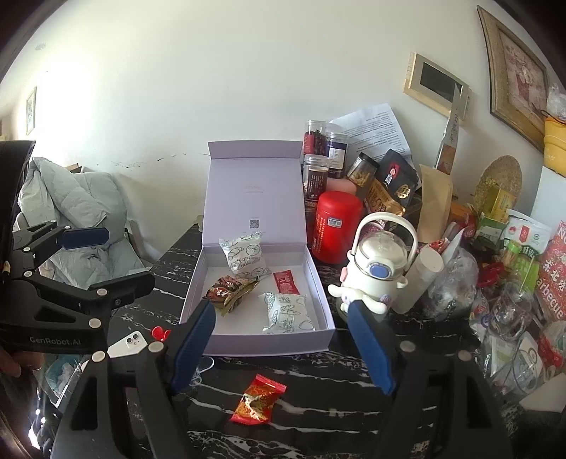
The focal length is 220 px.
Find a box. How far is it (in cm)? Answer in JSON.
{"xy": [254, 187], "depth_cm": 48.6}
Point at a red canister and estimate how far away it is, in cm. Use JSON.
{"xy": [339, 211], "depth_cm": 43.4}
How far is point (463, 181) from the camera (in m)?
0.526
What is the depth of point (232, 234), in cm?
45.3
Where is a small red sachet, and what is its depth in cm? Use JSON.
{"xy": [254, 408], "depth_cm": 20.7}
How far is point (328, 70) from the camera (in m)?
0.450
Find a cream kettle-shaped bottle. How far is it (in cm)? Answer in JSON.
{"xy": [372, 278], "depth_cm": 28.7}
